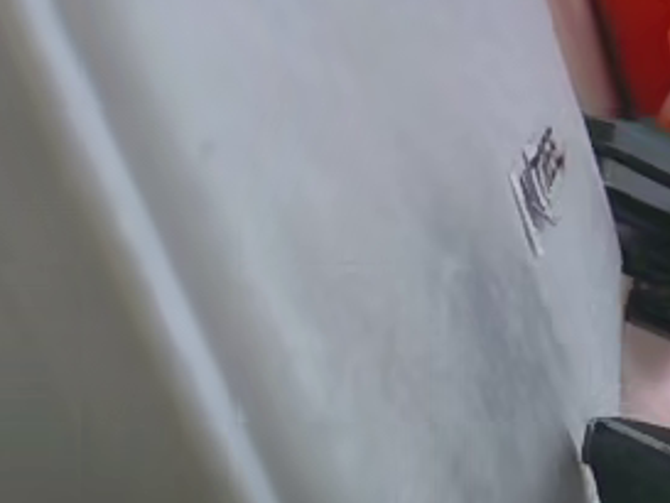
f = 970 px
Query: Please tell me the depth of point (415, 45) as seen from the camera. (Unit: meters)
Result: 0.097 m
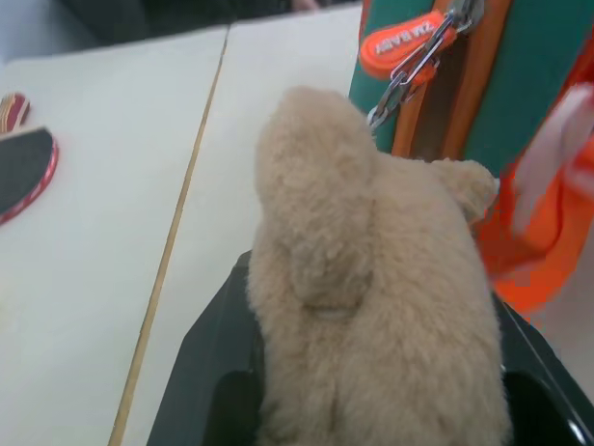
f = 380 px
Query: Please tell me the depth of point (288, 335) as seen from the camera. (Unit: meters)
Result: 0.061 m
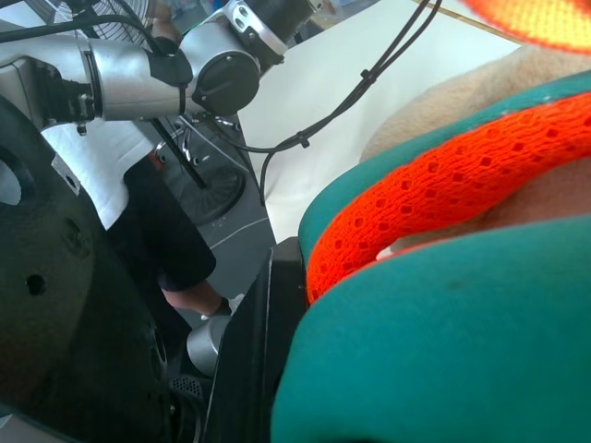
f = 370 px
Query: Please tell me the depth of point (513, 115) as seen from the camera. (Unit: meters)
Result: 0.064 m
